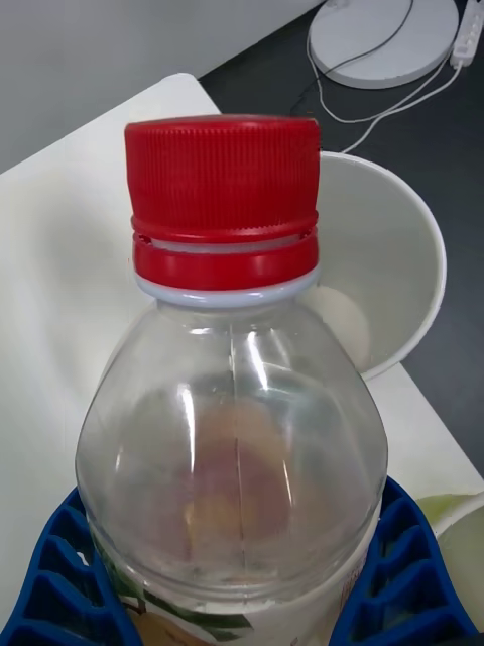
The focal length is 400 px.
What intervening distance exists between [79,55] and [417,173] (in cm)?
131.4

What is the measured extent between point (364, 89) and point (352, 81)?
2.31 inches

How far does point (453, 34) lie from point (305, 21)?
0.656 metres

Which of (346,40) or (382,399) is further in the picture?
(346,40)

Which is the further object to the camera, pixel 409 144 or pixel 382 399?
pixel 409 144

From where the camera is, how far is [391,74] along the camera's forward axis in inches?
60.14

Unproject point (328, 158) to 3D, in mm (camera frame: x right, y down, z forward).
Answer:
(79, -147, 348)

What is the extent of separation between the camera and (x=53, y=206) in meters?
0.694

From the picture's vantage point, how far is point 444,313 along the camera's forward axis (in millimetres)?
1230

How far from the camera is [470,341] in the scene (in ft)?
3.886

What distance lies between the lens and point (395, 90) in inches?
60.97

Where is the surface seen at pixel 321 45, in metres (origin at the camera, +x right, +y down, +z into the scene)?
(0.349, -1.179, 1.648)

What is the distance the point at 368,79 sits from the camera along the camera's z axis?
1.546m

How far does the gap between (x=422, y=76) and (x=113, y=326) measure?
5.375 feet

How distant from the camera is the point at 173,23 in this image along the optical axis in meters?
1.560

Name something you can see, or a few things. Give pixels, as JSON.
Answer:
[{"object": "red screw cap", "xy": [222, 191]}]

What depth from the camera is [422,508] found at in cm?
40.2

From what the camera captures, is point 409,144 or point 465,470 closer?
point 465,470
